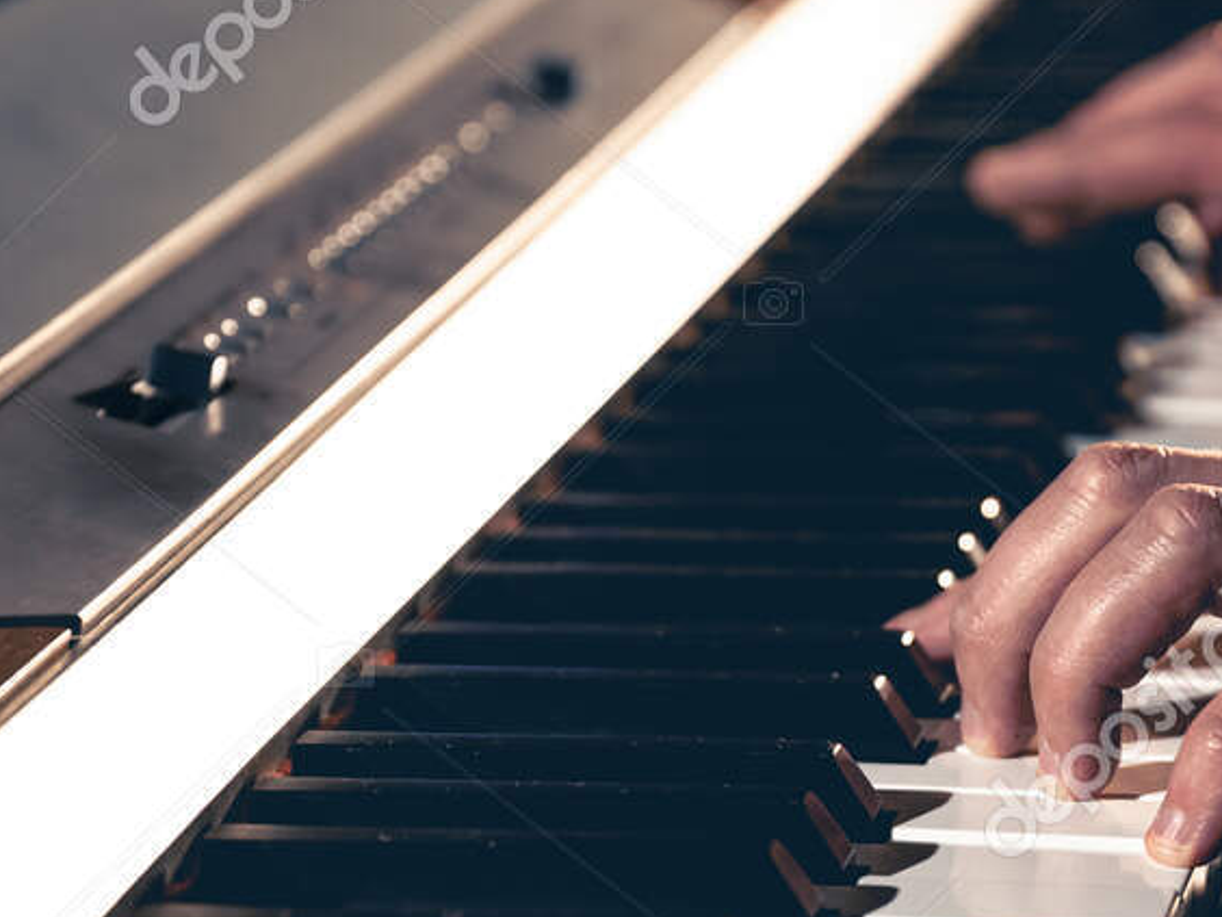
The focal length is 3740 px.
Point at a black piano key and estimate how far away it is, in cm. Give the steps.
Pixel: (508, 868)
Opposite edges: (187, 855), (811, 876)
Apparent size = sqrt((811 - 187)^2 + (876 - 855)^2) = 624 px
True size ≈ 8.4 cm
Distance = focal length * true size / apparent size = 3740 * 8.4 / 624 = 50.3 cm
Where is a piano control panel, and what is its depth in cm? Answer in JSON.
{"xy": [261, 328], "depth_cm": 59.5}
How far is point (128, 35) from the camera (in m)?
0.67
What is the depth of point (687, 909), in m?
0.49
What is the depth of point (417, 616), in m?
0.56
